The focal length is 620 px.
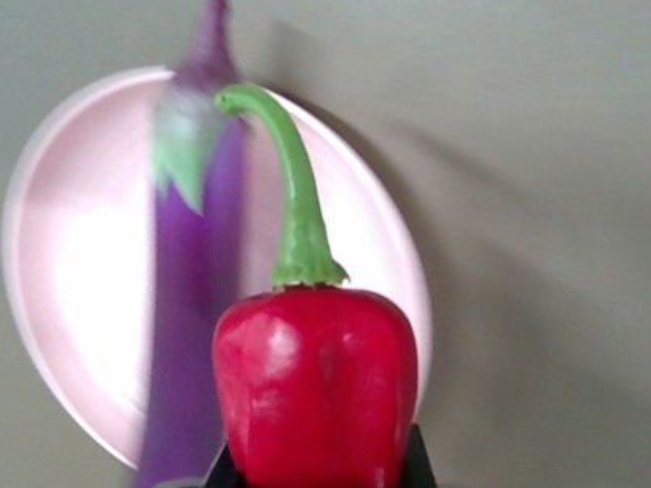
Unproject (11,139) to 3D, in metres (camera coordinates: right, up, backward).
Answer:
(-0.151, 0.051, -0.308)

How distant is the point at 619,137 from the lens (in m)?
0.214

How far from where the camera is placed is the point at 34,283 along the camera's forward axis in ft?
0.956

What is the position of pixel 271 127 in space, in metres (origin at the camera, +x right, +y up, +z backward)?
(-0.012, 0.027, -0.143)

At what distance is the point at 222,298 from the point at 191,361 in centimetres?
2.0

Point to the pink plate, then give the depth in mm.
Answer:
[58,272], 291 mm

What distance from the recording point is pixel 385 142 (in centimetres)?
24.4

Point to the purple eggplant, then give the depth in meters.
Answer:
(194, 321), 0.180 meters

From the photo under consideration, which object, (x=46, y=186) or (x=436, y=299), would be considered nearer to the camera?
(x=436, y=299)

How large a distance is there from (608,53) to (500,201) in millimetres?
64

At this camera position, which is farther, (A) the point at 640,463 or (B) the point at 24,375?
(B) the point at 24,375

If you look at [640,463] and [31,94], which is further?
[31,94]

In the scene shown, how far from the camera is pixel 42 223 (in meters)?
0.281

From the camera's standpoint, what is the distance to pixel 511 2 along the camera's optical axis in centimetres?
21.5

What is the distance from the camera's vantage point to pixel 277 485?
12.4 cm

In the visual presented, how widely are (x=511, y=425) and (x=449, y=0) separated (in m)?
0.173

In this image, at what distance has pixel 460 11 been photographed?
0.222m

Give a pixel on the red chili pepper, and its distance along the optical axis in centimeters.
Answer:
(319,409), 11.9 centimeters

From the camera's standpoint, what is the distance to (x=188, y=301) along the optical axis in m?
0.180

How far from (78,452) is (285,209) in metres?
0.282
